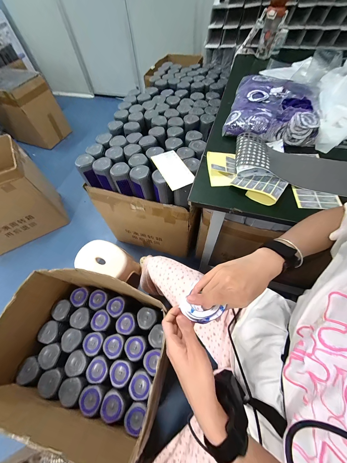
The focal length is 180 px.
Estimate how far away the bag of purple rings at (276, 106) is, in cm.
61.0
